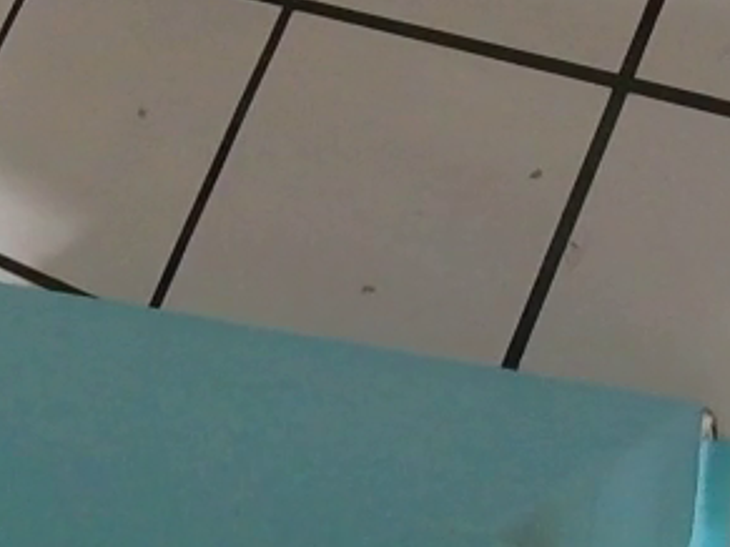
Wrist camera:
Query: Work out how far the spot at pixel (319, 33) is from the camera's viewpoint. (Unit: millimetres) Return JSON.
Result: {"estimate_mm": 276}
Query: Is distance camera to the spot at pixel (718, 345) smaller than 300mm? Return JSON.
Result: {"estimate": true}
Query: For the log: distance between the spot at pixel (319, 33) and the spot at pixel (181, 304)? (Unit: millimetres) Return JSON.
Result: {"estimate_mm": 84}
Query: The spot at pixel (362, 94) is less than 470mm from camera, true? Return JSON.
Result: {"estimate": true}
